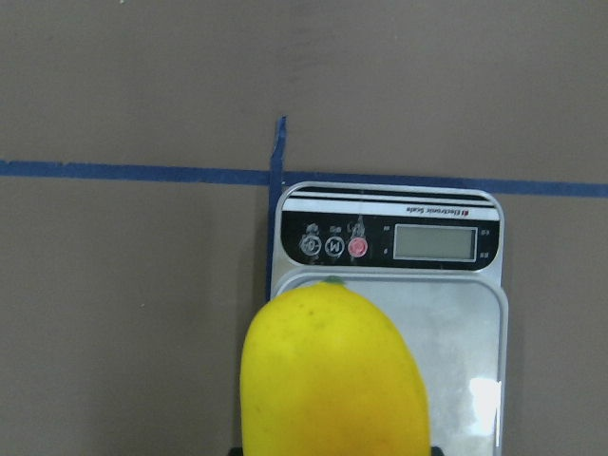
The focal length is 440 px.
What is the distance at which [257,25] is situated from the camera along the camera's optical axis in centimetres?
28.6

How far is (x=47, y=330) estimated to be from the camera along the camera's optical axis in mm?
279

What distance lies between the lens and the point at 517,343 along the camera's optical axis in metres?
0.31

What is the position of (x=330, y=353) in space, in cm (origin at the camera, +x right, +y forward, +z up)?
(0.9, 15.9, -4.4)

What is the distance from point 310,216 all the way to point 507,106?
0.16 meters

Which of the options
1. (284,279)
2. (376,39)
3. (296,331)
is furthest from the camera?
(376,39)

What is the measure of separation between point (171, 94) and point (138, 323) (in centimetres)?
14.8

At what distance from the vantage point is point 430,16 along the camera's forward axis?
0.974 ft

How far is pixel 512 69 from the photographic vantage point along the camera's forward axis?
0.30 m

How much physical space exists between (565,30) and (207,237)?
0.934 ft

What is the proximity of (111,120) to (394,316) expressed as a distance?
0.22 metres

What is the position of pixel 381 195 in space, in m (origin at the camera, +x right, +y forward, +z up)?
(0.048, 0.276, 0.022)

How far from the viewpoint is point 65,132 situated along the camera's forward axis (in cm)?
27.6

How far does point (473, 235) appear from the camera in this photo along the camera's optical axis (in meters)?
0.28

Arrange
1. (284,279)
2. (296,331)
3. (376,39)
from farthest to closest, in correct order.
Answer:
1. (376,39)
2. (284,279)
3. (296,331)

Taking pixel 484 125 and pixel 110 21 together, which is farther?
pixel 484 125

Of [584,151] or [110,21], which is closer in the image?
[110,21]

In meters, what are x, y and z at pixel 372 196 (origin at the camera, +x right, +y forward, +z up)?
(0.043, 0.276, 0.021)

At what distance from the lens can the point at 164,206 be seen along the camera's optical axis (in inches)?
11.17

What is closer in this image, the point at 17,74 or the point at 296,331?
the point at 296,331

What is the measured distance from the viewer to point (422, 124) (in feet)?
0.97

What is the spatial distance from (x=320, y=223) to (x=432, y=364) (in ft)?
0.38

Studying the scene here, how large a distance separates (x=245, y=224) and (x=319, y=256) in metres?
0.05
